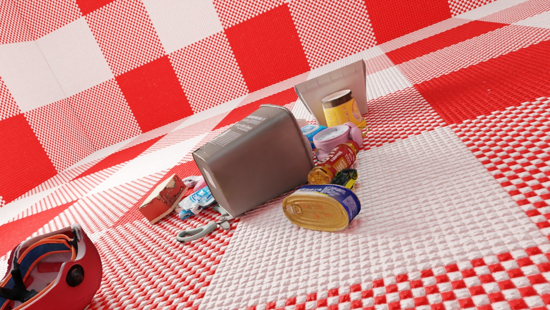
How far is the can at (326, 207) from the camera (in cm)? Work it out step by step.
Opposite edges: (282, 207), (360, 207)
Real size across the view: about 14.2 cm
Size in the image = 360 - 282 = 78 px
Focal length: about 390 px
Depth = focal length * real size / size in the image = 390 * 14.2 / 78 = 71.0 cm
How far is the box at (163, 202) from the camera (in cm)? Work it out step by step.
Opposite edges: (182, 180), (145, 217)
Real size across the view: about 15.0 cm
Size in the image = sqrt((182 - 145)^2 + (217 - 180)^2) = 52 px
Depth = focal length * real size / size in the image = 390 * 15.0 / 52 = 112.5 cm
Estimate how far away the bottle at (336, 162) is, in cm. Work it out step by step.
Opposite edges: (310, 184), (356, 141)
Real size across the view: about 14.3 cm
Size in the image = sqrt((356 - 310)^2 + (184 - 141)^2) = 63 px
Depth = focal length * real size / size in the image = 390 * 14.3 / 63 = 88.5 cm
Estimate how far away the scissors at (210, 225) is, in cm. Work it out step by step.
Opposite edges: (181, 242), (225, 210)
Real size across the view: about 12.7 cm
Size in the image = sqrt((225 - 181)^2 + (242 - 210)^2) = 54 px
Depth = focal length * real size / size in the image = 390 * 12.7 / 54 = 91.7 cm
